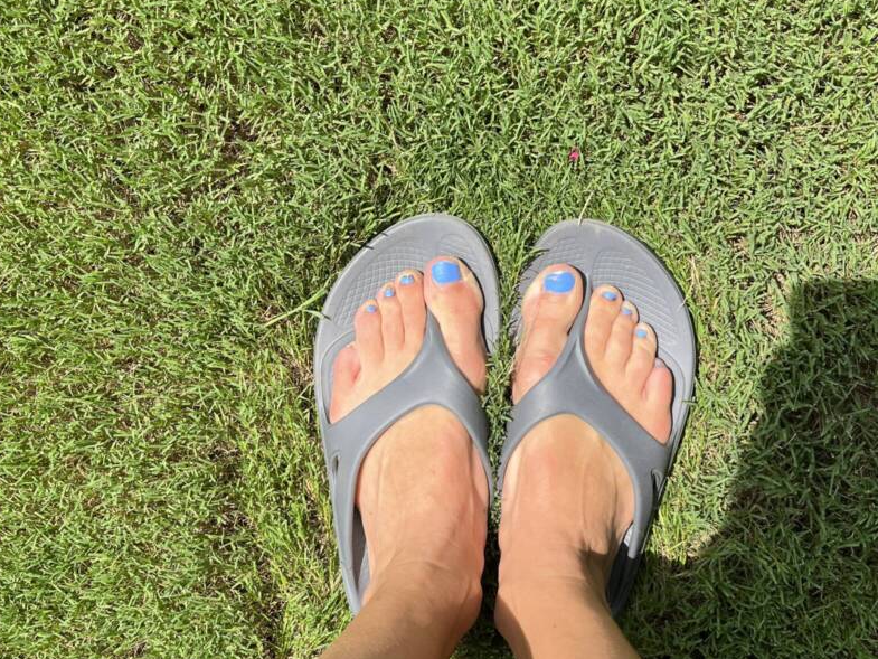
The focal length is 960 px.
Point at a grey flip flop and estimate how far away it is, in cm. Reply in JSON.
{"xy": [409, 383], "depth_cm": 54.8}
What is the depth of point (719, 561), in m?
0.524
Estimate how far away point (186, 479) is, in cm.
54.2
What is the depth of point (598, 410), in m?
0.541
